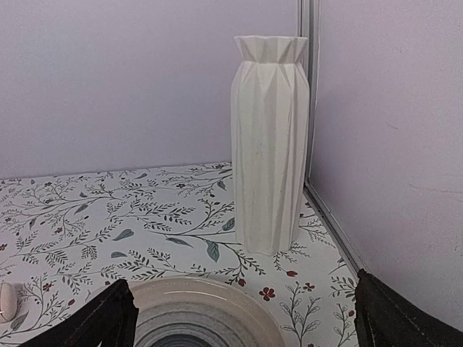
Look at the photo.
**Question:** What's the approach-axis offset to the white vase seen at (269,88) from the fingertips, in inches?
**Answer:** Estimated 6.3 in.

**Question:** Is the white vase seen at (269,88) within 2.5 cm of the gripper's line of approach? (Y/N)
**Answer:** N

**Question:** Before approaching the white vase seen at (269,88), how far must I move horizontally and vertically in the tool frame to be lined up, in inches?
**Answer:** It's 0.9 in right and 2.0 in up in the gripper's frame.

